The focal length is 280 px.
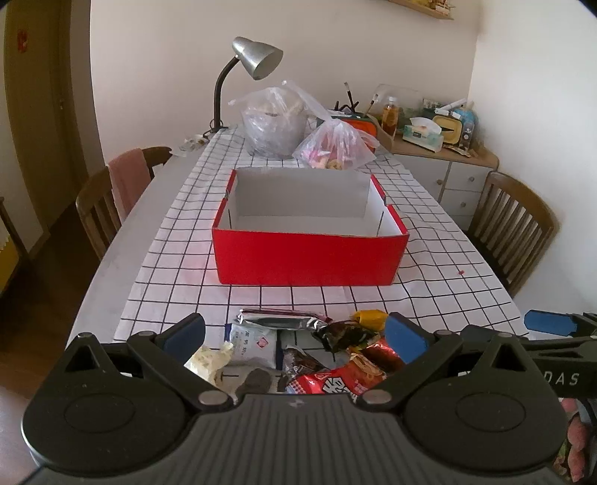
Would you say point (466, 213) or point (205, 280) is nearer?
point (205, 280)

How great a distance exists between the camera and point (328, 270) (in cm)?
39.5

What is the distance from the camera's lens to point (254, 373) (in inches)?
11.61

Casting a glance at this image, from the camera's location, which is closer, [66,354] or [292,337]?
[66,354]

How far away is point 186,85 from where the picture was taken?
93.6cm

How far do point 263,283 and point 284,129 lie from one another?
53.2 centimetres

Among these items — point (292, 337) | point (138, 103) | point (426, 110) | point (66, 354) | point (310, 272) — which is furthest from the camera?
point (426, 110)

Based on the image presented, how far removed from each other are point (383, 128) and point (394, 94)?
0.224 m

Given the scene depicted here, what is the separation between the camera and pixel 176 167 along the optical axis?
29.90 inches

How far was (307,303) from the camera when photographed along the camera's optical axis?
39.2 cm

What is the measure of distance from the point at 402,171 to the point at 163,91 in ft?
3.215

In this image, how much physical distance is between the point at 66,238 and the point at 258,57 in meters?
1.973

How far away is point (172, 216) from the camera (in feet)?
1.776

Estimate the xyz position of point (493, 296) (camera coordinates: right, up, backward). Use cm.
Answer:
(36.1, -8.7, -41.1)

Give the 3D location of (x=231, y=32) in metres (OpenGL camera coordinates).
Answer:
(-0.249, 0.843, -0.827)

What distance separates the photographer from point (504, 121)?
88.0 cm

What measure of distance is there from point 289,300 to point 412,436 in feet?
1.163

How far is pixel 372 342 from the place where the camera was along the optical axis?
32.0 centimetres

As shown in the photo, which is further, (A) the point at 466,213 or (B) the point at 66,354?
(A) the point at 466,213

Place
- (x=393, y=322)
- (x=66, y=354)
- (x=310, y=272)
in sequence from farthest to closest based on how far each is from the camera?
(x=310, y=272) → (x=393, y=322) → (x=66, y=354)

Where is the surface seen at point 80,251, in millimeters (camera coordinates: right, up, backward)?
(-1523, -20, -1546)

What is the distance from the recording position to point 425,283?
0.435 m

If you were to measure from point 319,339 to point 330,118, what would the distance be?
585mm
